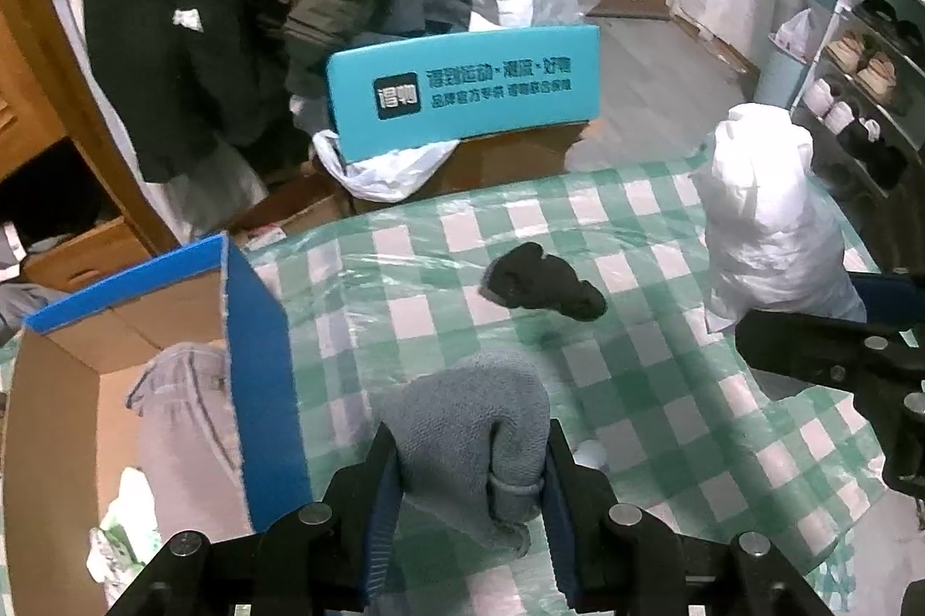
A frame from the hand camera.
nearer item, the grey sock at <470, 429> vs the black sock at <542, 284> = The grey sock
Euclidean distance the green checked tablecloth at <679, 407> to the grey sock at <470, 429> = 0.278 meters
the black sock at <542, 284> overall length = 0.088 meters
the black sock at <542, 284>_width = 0.044 meters
